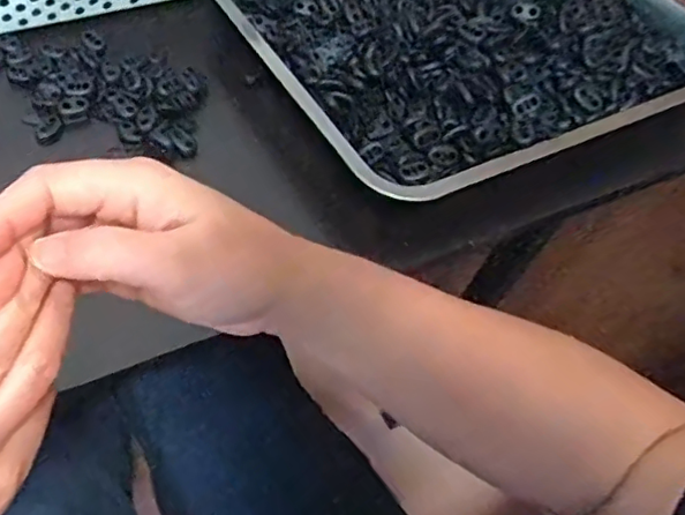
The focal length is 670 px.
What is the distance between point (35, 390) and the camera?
22.4 centimetres

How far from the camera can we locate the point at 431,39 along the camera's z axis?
516mm

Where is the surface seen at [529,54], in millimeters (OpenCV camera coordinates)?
(134, -154, 525)

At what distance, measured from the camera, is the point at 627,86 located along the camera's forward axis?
1.877 feet

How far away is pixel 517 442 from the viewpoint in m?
0.345

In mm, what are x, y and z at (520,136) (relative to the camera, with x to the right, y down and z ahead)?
(115, -85, 482)

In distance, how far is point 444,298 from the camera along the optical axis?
1.040 ft

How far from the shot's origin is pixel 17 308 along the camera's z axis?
0.221 metres

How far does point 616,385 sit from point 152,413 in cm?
31.3

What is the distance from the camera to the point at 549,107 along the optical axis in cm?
50.0

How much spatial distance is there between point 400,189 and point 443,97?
0.111 m

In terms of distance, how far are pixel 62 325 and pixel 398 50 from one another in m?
0.360

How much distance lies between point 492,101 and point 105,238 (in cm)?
34.1

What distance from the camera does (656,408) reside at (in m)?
0.373

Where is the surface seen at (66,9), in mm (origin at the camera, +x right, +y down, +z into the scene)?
(-218, -197, 480)

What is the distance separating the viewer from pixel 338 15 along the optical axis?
0.539m

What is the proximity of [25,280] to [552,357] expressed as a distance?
241mm
